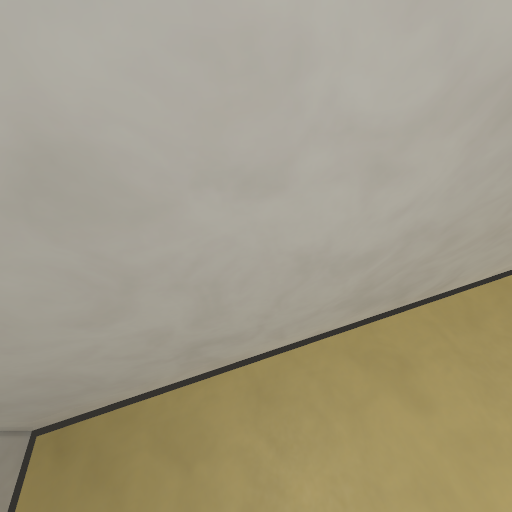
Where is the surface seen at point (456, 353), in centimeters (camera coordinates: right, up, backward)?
(169.0, -82.2, -178.8)

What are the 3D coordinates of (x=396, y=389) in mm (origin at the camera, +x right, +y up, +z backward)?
(1096, -1042, -1655)

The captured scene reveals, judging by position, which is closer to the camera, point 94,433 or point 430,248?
point 430,248

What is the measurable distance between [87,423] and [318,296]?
2.016 m

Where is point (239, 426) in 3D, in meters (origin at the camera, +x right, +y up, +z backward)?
(-0.122, -1.264, -1.572)

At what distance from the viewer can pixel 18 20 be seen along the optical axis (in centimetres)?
30.4

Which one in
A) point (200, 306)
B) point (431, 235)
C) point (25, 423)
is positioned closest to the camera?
point (200, 306)

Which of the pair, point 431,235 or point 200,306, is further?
point 431,235

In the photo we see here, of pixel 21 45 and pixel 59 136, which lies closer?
pixel 21 45

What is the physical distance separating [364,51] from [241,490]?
2.174m

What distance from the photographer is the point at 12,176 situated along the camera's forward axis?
0.435 meters

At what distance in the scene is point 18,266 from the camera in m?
0.587

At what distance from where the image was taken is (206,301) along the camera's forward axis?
99.5 centimetres

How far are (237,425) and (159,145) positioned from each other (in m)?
1.869

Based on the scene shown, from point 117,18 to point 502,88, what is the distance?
0.977 metres

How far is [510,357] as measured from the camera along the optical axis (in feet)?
5.722

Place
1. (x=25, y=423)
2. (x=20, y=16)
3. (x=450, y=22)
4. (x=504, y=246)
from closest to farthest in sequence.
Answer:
(x=20, y=16) → (x=450, y=22) → (x=25, y=423) → (x=504, y=246)

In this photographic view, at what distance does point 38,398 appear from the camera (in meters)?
1.245

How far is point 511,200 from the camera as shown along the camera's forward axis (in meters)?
1.126

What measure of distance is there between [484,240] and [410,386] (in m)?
1.197

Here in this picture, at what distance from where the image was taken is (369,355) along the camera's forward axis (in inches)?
71.67

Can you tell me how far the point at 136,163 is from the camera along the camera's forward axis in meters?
0.483

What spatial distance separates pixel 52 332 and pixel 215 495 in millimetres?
1445
